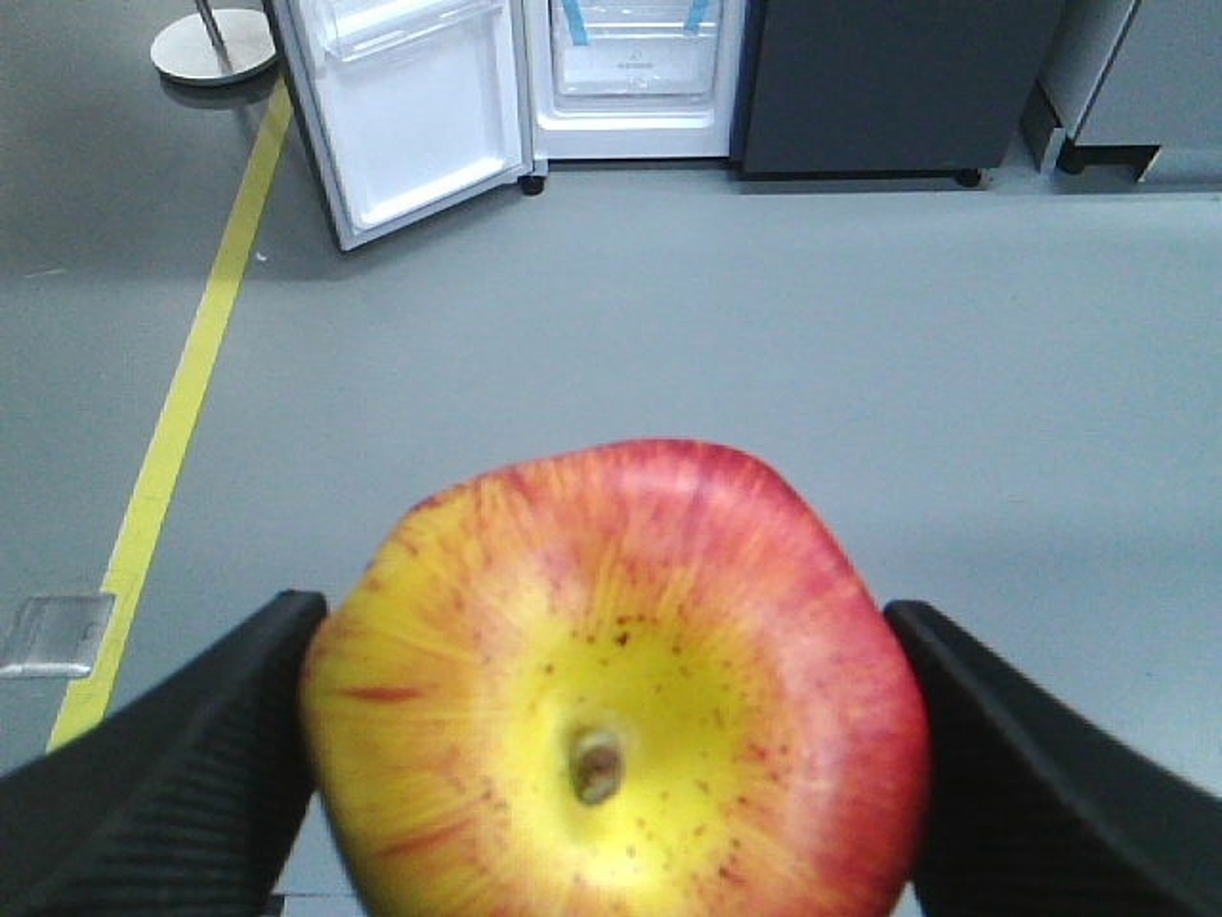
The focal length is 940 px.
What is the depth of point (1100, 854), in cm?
7.3
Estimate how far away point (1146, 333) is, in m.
1.53
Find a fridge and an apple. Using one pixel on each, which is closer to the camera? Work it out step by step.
Fridge: at (434, 104), depth ~ 149.6 cm
Apple: at (608, 686), depth ~ 10.1 cm
Depths: 10.1 < 149.6
Closer to the camera: apple
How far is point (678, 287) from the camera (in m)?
1.59
